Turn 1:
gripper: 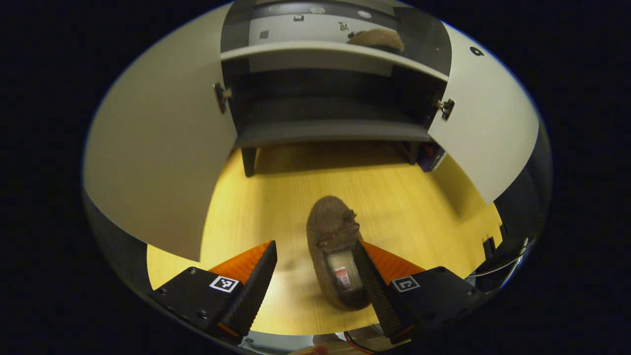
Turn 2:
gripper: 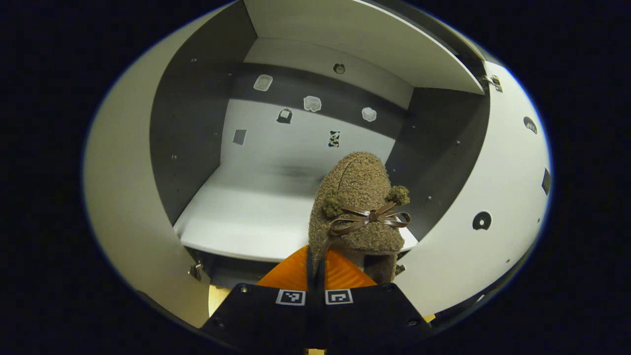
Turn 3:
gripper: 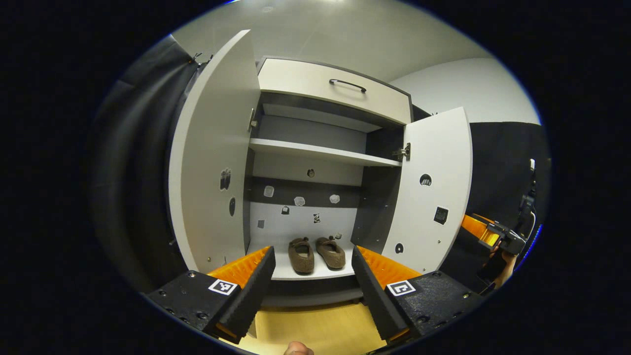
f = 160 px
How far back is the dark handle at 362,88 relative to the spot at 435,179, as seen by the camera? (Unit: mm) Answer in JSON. {"answer_mm": 61}
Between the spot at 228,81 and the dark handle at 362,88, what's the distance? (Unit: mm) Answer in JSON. {"answer_mm": 379}
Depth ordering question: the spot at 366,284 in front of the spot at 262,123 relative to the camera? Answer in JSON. {"answer": true}
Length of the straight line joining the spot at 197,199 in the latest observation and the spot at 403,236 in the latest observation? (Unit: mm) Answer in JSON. {"answer_mm": 499}
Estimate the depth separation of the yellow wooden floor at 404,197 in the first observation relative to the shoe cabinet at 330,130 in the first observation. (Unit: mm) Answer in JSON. {"answer_mm": 66}
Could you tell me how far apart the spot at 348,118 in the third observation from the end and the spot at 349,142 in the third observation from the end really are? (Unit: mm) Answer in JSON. {"answer_mm": 154}
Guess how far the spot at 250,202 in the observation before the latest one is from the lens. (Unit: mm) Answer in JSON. {"answer_mm": 276}
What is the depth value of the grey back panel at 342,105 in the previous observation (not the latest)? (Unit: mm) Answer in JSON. {"answer_mm": 346}
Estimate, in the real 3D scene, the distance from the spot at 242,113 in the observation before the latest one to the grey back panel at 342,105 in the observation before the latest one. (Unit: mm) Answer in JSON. {"answer_mm": 242}
